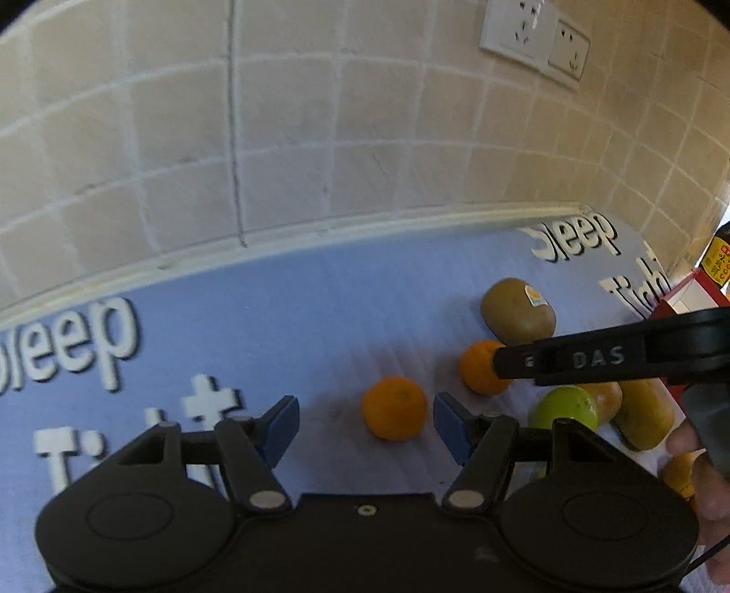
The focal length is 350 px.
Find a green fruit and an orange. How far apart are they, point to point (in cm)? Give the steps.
Green fruit: pixel (563, 408), depth ≈ 18.8 cm
Orange: pixel (394, 407), depth ≈ 19.4 cm
Gap across the image ≈ 11.3 cm
Depth gap = 19.4 - 18.8 = 0.6 cm
Distance = √(gap across the image² + depth gap²) = √(11.3² + 0.6²) = 11.3 cm
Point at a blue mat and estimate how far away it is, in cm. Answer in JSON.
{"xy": [283, 310], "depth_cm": 26.9}
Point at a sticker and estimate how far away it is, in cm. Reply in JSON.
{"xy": [535, 296], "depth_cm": 26.2}
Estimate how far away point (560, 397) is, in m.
0.194
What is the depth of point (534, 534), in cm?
4.5
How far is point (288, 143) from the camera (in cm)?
26.4
